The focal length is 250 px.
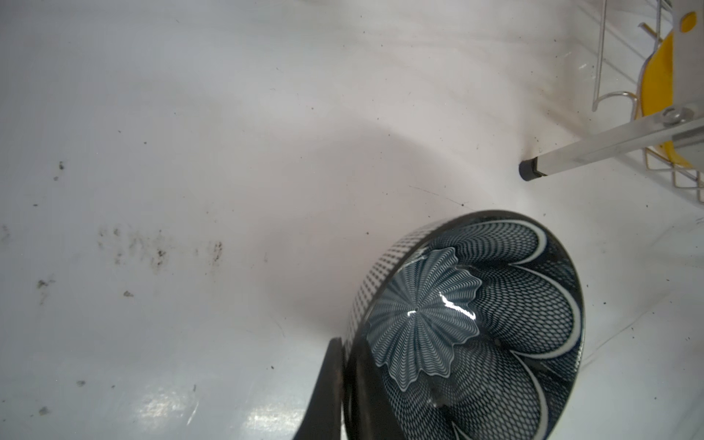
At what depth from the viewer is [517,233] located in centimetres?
10.6

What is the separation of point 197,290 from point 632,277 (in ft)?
1.184

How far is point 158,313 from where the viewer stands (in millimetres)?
117

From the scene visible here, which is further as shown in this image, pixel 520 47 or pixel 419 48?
pixel 520 47

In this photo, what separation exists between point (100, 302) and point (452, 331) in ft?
0.571

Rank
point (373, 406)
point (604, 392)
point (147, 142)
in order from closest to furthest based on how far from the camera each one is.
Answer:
point (373, 406), point (147, 142), point (604, 392)

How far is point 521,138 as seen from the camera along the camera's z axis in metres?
0.204

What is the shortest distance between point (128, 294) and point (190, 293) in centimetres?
2.5

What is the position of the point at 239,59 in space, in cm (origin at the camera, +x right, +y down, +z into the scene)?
(-6.1, -8.1, 13.9)

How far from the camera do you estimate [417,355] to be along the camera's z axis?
0.134 m

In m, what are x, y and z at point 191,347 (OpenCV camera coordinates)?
(-0.076, 0.060, 0.120)

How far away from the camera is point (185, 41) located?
131 mm

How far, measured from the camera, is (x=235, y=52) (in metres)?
0.139

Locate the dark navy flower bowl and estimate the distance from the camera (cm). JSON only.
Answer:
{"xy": [468, 323], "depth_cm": 13.9}

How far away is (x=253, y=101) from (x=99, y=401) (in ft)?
0.491

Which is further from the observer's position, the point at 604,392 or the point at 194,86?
the point at 604,392

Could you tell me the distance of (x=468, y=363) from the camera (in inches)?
5.24

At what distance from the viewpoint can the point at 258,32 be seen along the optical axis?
0.144 meters
